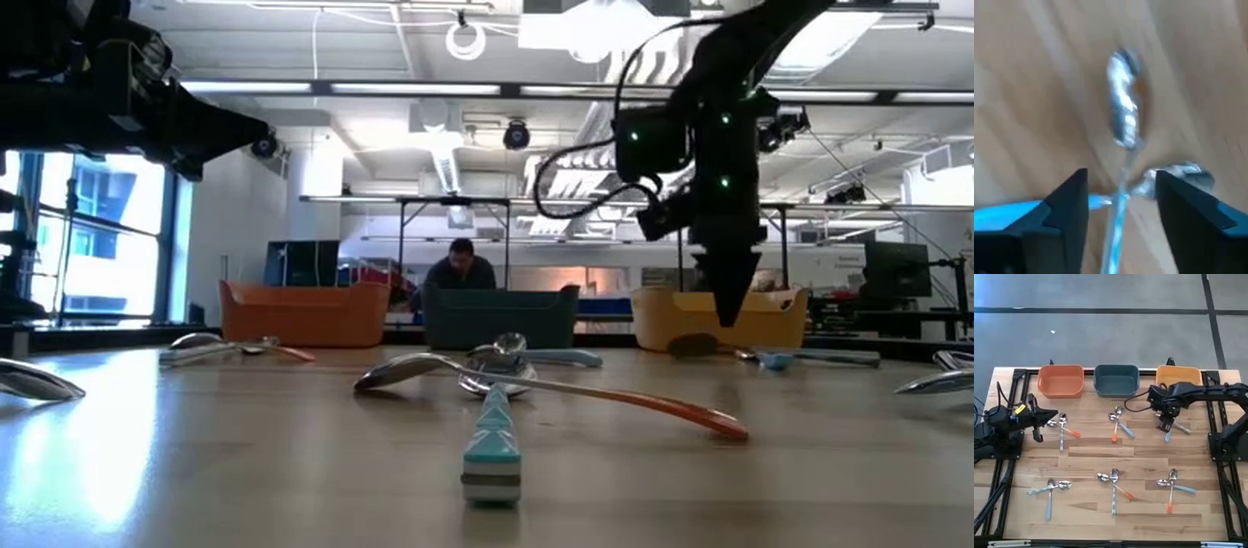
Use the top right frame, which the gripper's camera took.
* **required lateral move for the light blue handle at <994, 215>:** Left
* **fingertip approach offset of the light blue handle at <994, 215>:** 0.023 metres
